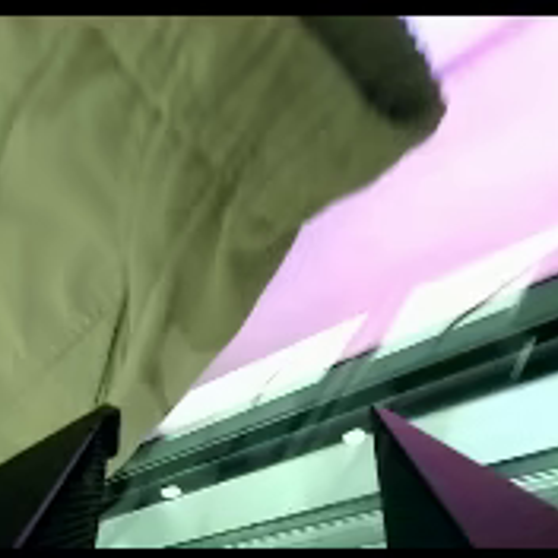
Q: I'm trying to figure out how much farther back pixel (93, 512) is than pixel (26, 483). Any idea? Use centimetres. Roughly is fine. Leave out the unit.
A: 3
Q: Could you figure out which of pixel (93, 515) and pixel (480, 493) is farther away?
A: pixel (93, 515)
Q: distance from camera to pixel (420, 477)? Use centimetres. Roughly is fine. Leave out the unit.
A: 13
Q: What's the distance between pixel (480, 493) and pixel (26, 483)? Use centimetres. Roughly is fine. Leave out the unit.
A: 8
